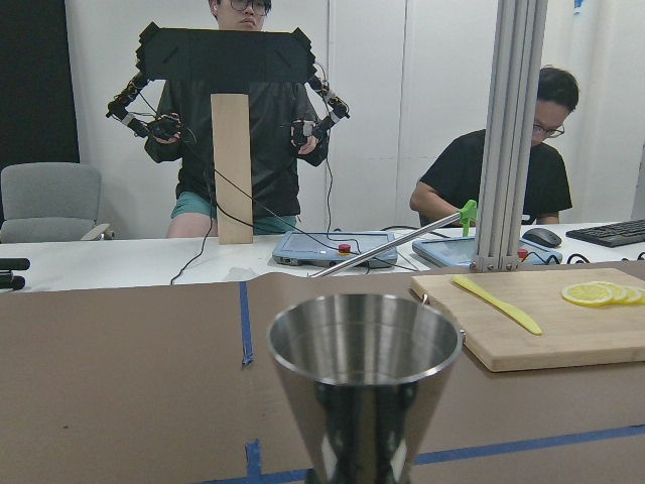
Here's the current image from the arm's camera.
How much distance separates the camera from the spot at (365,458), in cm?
19.8 centimeters.
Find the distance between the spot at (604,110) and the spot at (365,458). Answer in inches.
108.6 inches.
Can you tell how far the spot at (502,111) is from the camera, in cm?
67.3 centimeters.
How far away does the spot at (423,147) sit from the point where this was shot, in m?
2.686 meters.
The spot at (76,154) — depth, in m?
2.211 meters.
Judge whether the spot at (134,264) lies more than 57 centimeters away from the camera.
Yes.
